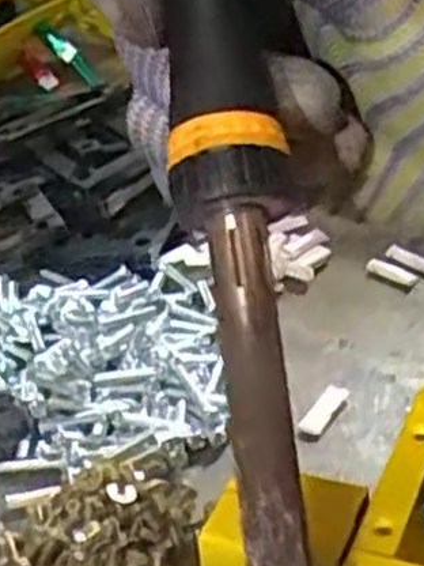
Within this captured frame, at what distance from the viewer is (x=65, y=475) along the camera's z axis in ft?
0.90

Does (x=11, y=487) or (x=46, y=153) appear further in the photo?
(x=46, y=153)

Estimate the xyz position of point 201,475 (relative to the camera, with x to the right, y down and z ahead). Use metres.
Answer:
(-0.003, 0.055, 0.277)

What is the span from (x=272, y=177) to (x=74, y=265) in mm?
186

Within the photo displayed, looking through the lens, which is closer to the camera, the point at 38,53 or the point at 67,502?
the point at 67,502

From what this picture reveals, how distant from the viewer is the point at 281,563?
0.17 metres

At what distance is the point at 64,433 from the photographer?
280 millimetres

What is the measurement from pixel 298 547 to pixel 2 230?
9.02 inches

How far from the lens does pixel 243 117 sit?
0.19 metres

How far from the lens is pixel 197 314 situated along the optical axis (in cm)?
33.5

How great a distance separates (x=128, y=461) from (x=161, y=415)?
21 millimetres

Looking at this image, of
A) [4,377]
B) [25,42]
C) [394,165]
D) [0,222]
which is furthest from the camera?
[25,42]

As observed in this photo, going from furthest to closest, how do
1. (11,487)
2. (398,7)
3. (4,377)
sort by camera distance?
(4,377) > (11,487) > (398,7)

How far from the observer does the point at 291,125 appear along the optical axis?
21.2cm

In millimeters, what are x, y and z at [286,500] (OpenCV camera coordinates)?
(13, 39, 174)

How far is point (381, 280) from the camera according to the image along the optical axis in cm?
34.9

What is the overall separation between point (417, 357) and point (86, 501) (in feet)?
0.40

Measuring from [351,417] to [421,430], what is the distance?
71mm

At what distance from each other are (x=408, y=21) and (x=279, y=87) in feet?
0.10

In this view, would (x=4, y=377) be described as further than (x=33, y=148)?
No

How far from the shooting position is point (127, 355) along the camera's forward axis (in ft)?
0.99

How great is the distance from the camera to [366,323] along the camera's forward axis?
1.086ft

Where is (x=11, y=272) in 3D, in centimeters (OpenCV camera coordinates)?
(-7.3, -0.4, 35.7)
